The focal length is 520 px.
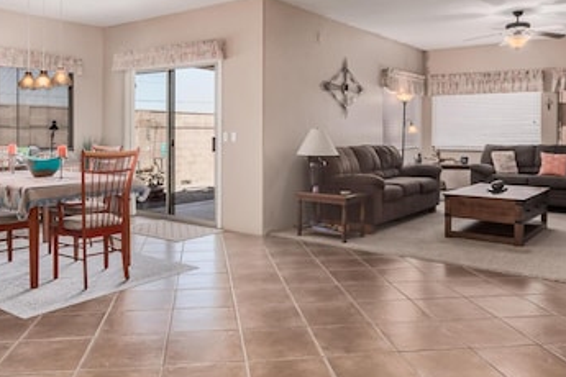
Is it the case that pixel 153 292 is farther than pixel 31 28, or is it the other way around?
pixel 31 28

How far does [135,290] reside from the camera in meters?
3.77

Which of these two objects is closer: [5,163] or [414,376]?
[414,376]

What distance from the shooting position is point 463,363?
2688mm

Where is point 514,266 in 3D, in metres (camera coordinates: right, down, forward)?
(1.94, 0.63, 4.53)

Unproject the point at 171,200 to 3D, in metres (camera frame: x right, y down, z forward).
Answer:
(-1.45, 0.14, 6.72)

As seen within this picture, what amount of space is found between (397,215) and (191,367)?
13.4 feet

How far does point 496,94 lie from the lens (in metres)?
8.72

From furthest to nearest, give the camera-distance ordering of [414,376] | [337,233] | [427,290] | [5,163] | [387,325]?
[337,233]
[5,163]
[427,290]
[387,325]
[414,376]

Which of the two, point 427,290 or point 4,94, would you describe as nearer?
point 427,290

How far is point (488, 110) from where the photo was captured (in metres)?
8.86

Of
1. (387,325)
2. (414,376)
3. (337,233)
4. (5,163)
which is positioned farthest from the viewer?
(337,233)

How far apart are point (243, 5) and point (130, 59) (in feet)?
6.34

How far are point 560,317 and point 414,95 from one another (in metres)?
6.01

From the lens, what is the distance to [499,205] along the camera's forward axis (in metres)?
5.36

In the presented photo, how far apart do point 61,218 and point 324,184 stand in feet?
9.85

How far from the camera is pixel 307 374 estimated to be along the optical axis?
2.55m

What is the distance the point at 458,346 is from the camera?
289 cm

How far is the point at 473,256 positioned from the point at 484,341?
6.57 ft

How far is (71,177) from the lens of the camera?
413cm

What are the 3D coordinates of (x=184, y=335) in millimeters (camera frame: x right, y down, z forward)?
(-555, 809, 2997)

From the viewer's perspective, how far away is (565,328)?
317 cm

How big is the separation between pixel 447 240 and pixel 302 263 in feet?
5.86
